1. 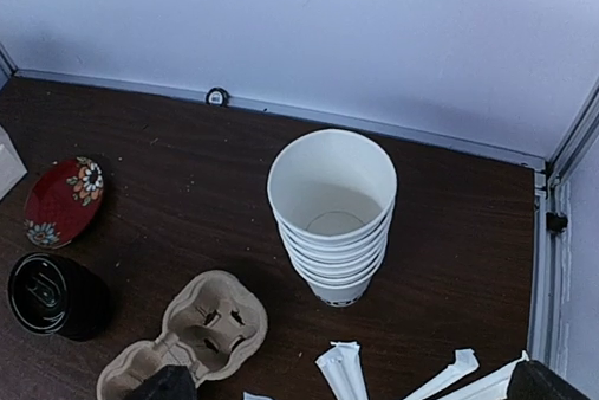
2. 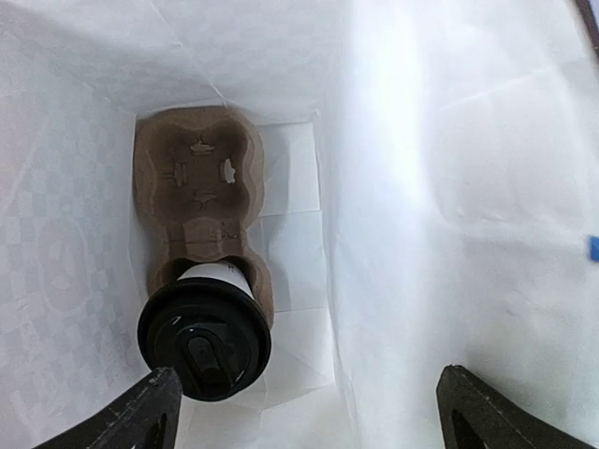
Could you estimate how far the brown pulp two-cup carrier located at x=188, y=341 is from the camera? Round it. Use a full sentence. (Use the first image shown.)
Seen from the camera, the brown pulp two-cup carrier located at x=188, y=341 lies at a depth of 0.38 metres.

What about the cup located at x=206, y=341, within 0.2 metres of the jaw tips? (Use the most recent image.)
yes

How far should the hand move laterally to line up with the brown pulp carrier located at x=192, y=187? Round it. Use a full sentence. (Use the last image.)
Laterally, the brown pulp carrier located at x=192, y=187 lies away from the gripper tips by 0.10 metres to the left.

